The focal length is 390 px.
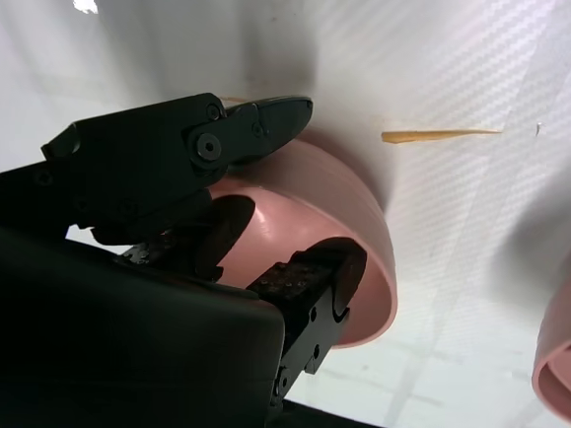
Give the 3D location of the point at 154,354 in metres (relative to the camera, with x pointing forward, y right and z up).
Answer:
(0.062, -0.021, -0.023)

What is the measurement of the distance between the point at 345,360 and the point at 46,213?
300 millimetres

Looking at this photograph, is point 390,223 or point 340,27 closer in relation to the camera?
point 340,27

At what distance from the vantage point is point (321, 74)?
0.517 ft

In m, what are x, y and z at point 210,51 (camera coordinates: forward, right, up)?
(0.166, -0.032, 0.069)

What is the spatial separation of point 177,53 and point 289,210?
0.09m

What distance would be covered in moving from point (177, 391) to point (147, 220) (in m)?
0.04

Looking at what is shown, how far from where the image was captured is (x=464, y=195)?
175 mm

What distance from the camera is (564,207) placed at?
16.2cm

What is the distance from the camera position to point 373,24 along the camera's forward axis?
5.43 inches

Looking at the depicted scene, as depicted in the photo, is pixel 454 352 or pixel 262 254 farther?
pixel 454 352

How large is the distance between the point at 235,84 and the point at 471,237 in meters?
0.13

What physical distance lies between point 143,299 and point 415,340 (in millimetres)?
252

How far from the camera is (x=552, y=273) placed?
190 millimetres

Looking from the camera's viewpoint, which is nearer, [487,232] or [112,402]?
[112,402]

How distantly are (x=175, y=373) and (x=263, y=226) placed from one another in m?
0.16

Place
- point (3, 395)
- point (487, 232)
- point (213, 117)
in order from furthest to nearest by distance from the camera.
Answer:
point (487, 232), point (213, 117), point (3, 395)

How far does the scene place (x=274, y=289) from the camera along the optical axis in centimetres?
10.9

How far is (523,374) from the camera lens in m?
0.26

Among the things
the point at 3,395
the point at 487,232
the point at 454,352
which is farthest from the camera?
the point at 454,352

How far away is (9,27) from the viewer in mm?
191

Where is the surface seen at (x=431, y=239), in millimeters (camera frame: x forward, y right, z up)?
(199, 75, -13)

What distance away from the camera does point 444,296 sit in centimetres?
22.9
